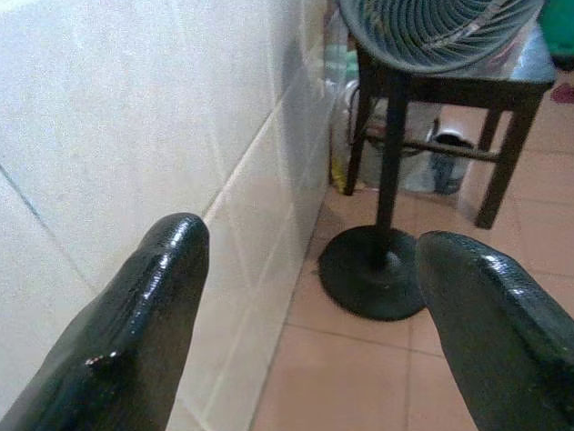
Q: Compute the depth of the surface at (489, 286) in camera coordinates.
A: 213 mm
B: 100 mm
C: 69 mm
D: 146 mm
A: C: 69 mm
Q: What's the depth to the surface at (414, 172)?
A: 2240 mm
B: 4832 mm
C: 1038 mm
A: C: 1038 mm
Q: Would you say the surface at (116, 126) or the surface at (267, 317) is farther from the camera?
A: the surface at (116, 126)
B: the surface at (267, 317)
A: B: the surface at (267, 317)
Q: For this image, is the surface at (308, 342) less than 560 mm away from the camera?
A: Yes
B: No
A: B: No
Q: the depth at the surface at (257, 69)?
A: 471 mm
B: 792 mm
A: A: 471 mm
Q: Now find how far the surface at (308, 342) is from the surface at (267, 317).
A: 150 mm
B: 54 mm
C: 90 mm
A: A: 150 mm
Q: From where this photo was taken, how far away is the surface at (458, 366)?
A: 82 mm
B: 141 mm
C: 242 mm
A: A: 82 mm
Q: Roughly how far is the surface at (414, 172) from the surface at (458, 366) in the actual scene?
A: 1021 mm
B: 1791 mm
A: A: 1021 mm
